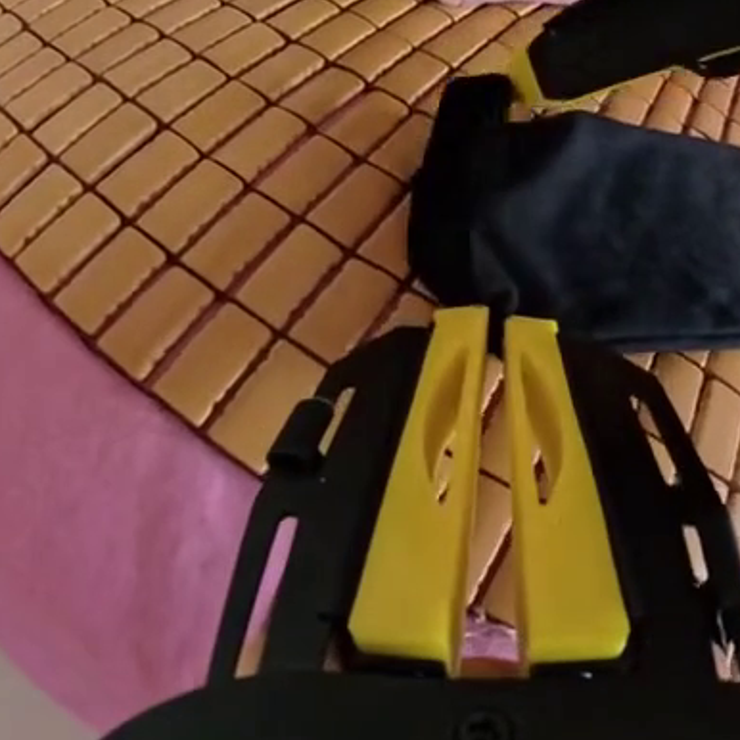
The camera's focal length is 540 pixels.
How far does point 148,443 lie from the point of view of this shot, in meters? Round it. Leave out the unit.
0.20

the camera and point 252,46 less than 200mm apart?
No.

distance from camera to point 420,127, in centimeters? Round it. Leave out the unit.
27

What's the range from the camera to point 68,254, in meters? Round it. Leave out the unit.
0.22

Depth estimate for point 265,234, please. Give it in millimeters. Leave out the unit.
236

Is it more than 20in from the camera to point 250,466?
No.

